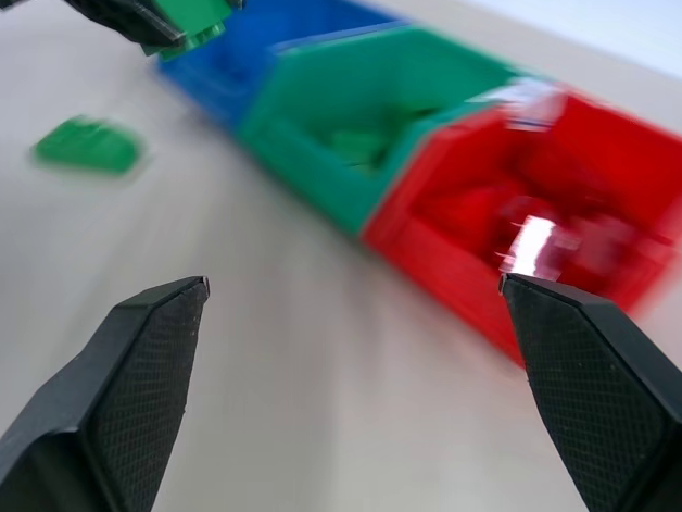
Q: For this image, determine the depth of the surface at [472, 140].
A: 9.1 inches
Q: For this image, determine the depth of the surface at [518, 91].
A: 10.5 inches
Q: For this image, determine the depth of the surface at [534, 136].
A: 11.1 inches
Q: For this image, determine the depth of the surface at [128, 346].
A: 2.5 inches
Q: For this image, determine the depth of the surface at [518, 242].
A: 8.1 inches
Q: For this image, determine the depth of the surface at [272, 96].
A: 10.4 inches
